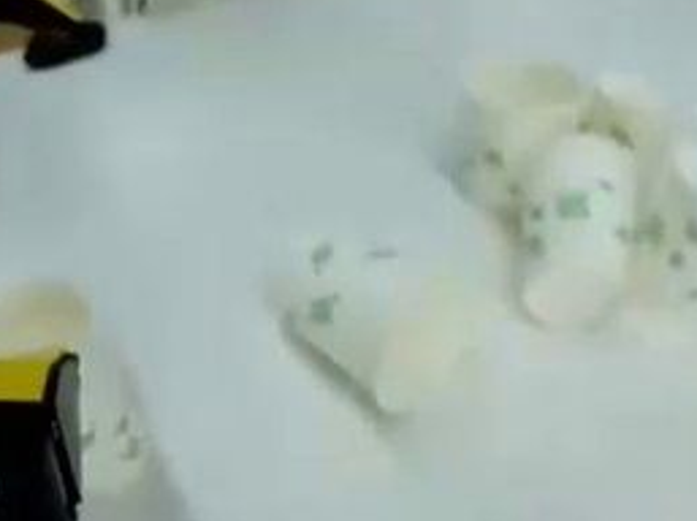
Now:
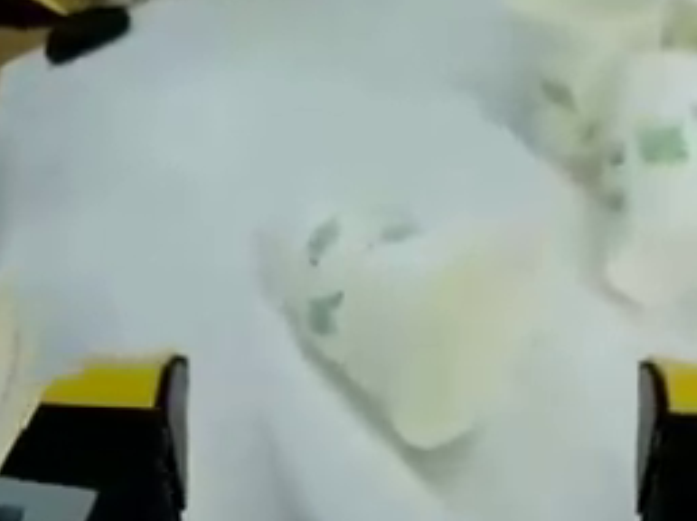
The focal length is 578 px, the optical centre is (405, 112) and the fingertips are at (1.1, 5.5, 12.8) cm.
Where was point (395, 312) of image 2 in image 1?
[380, 311]
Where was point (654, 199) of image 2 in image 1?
[565, 246]
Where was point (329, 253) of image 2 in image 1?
[329, 265]
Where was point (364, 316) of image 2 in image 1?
[355, 313]
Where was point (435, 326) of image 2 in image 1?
[405, 325]
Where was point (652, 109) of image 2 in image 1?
[566, 178]
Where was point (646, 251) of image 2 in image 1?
[555, 283]
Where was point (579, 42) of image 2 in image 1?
[514, 122]
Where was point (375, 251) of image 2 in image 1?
[366, 265]
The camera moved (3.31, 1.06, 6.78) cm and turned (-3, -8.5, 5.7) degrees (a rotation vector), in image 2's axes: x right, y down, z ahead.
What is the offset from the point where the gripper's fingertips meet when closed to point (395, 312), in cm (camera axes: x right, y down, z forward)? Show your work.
Same point in image 1: (380, 311)
Lens distortion: small
Corrected for the turn = (380, 311) rotated by (3, 8.5, -5.7) degrees = (484, 276)
Parallax in x = 484 − 395 = 89 px
Pixels from centre = 484 − 405 = 79 px
Depth = (focal length × move right − pixels from centre × move ahead) ÷ parallax = (578 × 3.31 − 79 × 6.78) ÷ 89 = (1913.18 − 535.62) ÷ 89 = 1377.56 ÷ 89 = 15.5 cm
Right of the camera ≈ -0.3 cm
Down from the camera ≈ 5.6 cm
Offset = (right, down, depth) − fingertips = (-0.3, 5.6, 15.5) − (1.1, 5.5, 12.8) = (-1.4, 0.1, 2.7) cm
Between the fingers? no
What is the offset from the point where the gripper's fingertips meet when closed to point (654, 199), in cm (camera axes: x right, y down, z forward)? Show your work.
Same point in image 1: (565, 246)
Lens distortion: too large to triangulate
Depth ≈ 18.2 cm
Right of the camera ≈ 8.5 cm
Down from the camera ≈ 3.0 cm
Offset = (right, down, depth) − fingertips = (8.5, 3.0, 18.2) − (1.1, 5.5, 12.8) = (7.4, -2.5, 5.4) cm
Between the fingers? no
